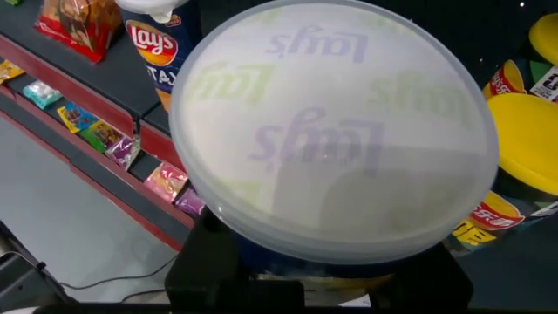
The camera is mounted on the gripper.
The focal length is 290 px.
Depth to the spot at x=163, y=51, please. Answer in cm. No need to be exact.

25

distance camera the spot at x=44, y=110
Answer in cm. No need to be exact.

96

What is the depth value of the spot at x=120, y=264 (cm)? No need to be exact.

123

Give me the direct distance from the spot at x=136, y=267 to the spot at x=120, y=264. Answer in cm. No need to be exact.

7

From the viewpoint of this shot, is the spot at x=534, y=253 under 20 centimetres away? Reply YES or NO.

NO

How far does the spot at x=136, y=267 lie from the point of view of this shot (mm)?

1223

